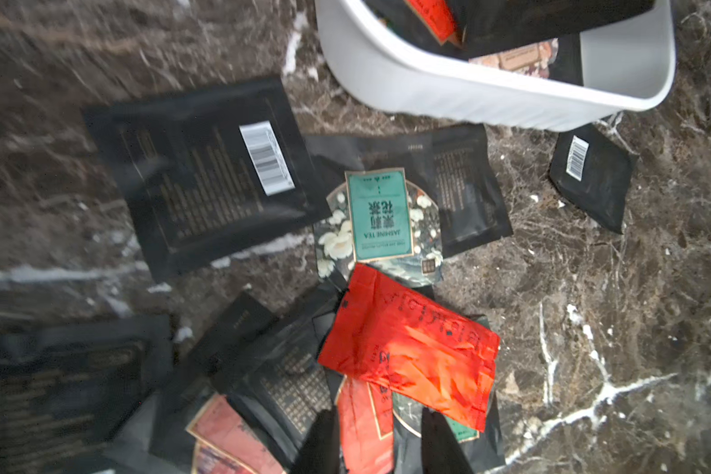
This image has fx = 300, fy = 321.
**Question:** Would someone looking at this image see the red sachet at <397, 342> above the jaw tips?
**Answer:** yes

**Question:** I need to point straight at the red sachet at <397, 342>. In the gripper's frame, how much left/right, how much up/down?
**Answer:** right 0.5 centimetres, down 2.4 centimetres

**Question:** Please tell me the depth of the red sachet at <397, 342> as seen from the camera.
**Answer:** 16.0 centimetres

